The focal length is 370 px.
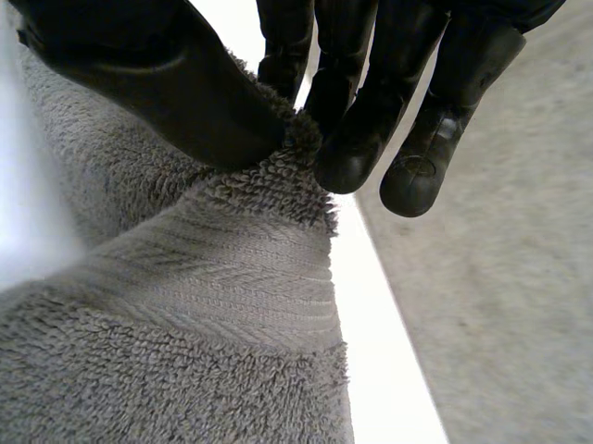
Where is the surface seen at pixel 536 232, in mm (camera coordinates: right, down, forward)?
(404, 23, 600)

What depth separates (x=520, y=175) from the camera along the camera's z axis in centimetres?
61.2

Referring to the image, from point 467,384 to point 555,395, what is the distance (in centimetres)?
13.2

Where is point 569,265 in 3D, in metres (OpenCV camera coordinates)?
(0.441, 0.075, 0.577)

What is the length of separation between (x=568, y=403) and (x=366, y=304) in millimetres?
352

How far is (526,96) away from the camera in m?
0.60

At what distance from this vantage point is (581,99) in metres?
0.56

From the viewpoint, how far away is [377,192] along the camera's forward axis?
0.75 metres

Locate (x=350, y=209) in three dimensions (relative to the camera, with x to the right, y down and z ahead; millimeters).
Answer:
(115, -19, 736)

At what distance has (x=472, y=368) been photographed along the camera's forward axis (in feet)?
2.16

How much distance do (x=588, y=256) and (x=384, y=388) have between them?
14.91 inches

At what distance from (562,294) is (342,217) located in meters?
0.38

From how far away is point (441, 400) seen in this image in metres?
0.69

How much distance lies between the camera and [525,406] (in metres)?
0.61

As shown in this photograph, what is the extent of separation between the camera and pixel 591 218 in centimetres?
56.0

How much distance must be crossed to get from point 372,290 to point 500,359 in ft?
0.81

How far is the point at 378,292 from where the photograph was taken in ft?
2.25

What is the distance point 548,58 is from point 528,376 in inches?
20.76
